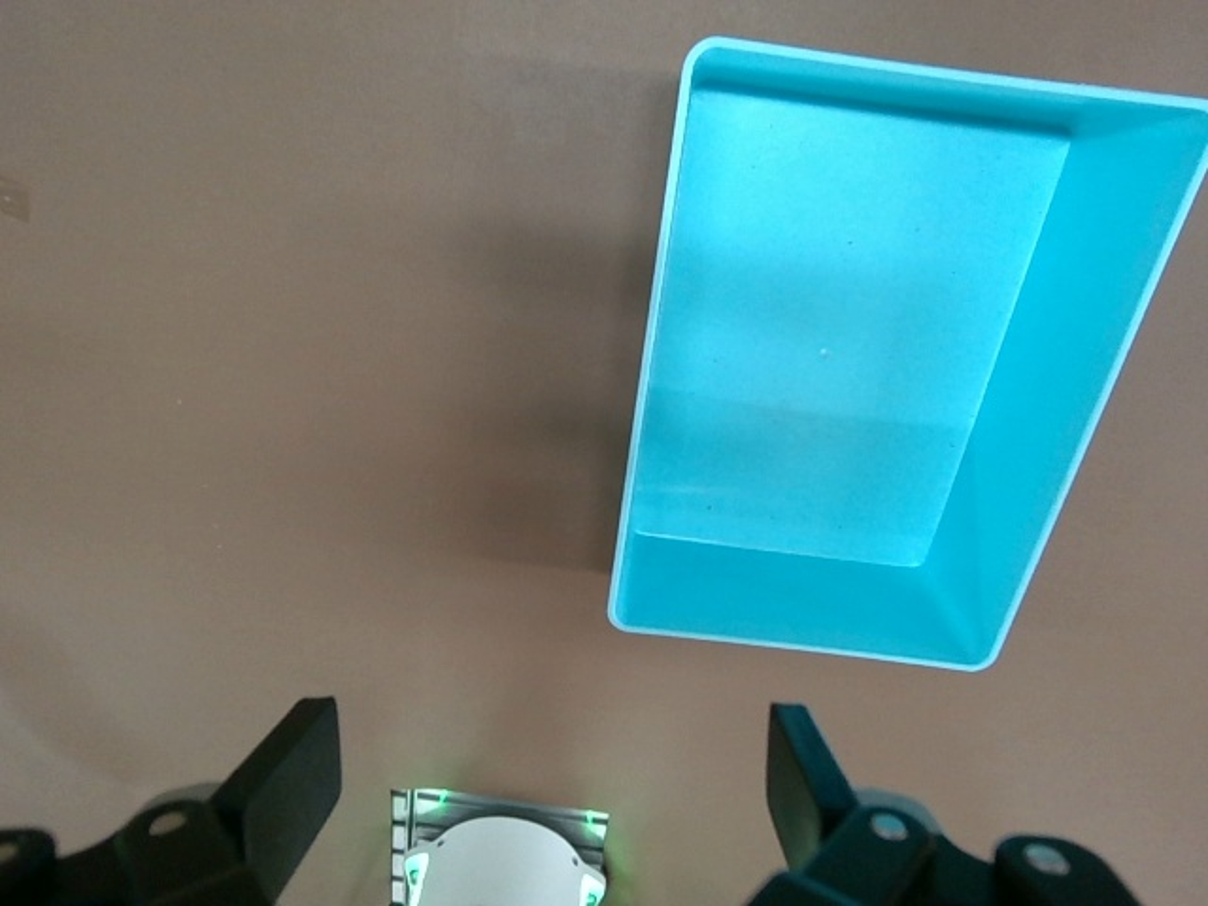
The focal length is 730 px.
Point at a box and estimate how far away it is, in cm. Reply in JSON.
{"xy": [1035, 425], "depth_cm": 43.0}
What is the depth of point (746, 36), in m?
0.405
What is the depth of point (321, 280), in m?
0.469
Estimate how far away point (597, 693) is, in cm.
60.0
